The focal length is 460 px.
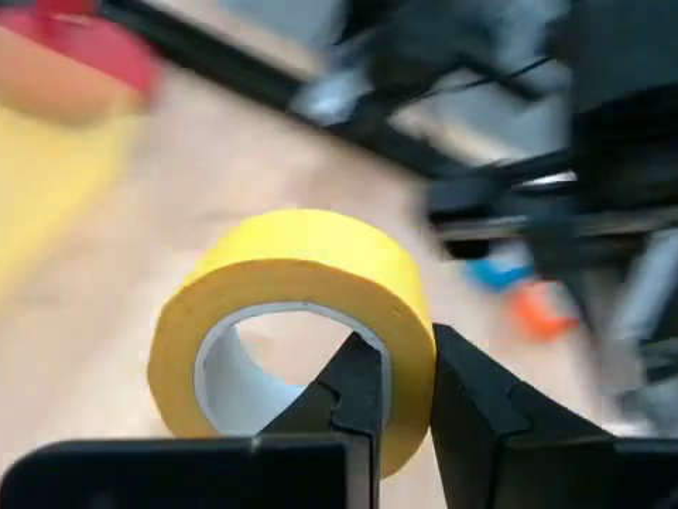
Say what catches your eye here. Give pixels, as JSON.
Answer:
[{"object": "yellow tape roll", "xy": [293, 314]}]

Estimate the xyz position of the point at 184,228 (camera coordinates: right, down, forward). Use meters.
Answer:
(-0.128, -0.022, 0.387)

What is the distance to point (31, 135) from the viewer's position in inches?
15.36

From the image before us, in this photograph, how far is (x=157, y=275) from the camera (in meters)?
0.351

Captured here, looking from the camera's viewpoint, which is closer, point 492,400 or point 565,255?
point 492,400

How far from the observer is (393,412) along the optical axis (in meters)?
0.093

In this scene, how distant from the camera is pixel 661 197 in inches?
6.39

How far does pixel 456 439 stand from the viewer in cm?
7.8

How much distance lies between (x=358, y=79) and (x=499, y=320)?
312 millimetres

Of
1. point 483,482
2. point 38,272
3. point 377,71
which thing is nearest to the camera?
point 483,482

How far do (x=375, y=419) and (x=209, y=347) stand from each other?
41 millimetres

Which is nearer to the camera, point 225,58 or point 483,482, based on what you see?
point 483,482

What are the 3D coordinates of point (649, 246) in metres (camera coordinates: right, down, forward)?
(0.116, -0.003, 0.165)

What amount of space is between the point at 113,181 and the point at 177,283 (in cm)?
11.3

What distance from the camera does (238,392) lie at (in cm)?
11.3

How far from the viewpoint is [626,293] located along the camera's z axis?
16.8cm

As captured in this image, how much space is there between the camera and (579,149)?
17.3cm

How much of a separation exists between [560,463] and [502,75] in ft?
2.680
